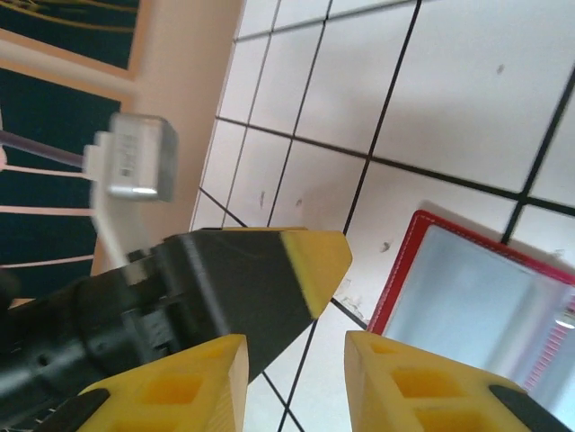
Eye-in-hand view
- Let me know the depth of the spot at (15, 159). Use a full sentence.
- The range from the camera to the spot at (15, 159) is 0.450 m.
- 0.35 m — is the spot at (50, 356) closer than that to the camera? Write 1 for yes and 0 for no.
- 1
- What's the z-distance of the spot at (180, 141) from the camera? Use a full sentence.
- Judging by eye, the spot at (180, 141) is 0.528 m from the camera.
